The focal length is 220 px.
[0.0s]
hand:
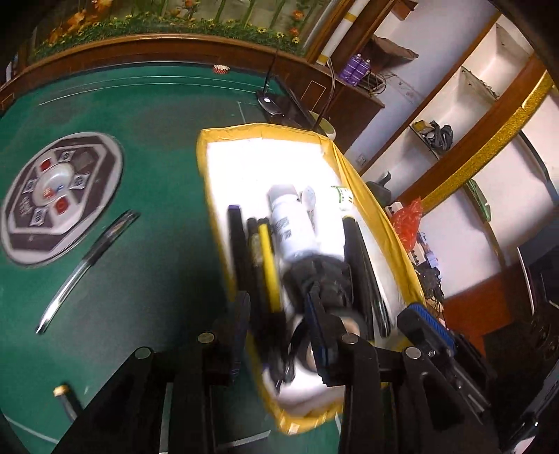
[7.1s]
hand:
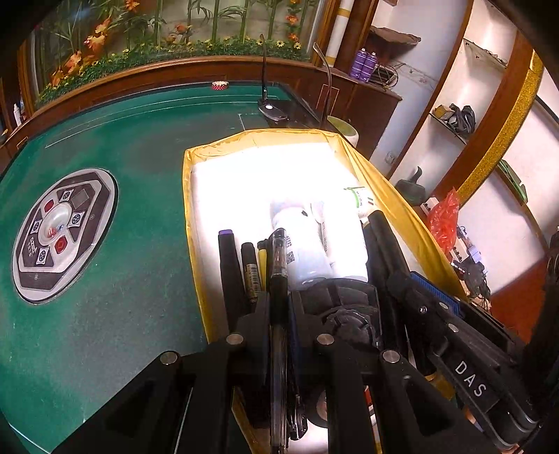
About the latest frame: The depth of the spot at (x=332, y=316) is 5.0 in.
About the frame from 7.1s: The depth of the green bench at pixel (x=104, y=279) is 5.5 in.
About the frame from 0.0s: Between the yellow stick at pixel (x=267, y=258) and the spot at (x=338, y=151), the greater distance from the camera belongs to the spot at (x=338, y=151).
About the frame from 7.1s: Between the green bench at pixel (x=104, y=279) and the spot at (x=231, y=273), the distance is 4.6 in.
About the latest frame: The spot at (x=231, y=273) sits 5.9 in from the camera.
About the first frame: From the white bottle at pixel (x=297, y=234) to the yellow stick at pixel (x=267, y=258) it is 1.4 in.
